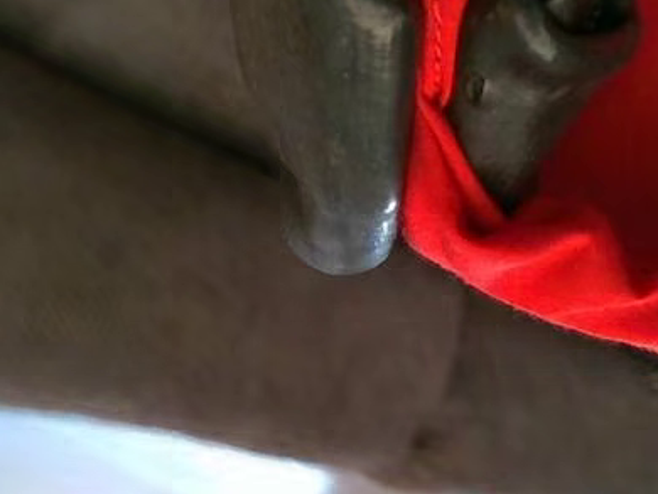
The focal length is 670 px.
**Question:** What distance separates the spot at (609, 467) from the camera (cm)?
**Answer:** The camera is 76.1 cm from the spot at (609, 467).

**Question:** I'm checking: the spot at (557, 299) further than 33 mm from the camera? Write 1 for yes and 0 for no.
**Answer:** 1

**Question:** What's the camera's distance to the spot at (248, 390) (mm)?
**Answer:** It's 487 mm away.

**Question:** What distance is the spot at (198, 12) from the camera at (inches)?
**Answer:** I'd say 18.2 in.

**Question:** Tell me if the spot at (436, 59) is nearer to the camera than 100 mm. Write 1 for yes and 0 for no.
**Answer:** 1

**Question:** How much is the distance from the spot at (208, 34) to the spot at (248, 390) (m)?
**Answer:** I get 0.249 m.

